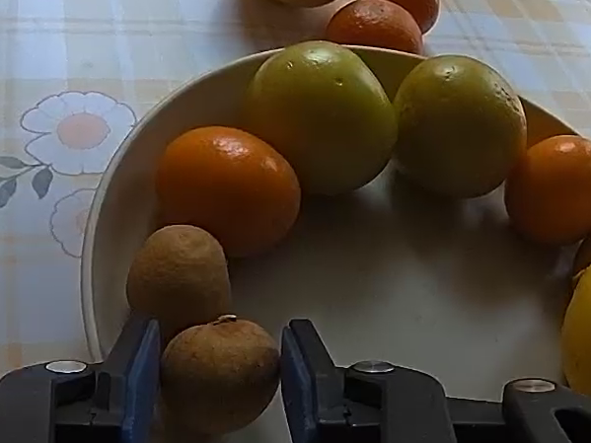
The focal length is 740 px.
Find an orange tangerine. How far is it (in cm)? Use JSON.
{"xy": [228, 189], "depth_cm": 19.2}
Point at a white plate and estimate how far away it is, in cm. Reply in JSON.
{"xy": [386, 283], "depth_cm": 21.6}
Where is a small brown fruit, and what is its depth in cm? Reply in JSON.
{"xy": [220, 374], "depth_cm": 14.6}
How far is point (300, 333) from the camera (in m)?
0.14
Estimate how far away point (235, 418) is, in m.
0.15
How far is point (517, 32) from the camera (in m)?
0.34
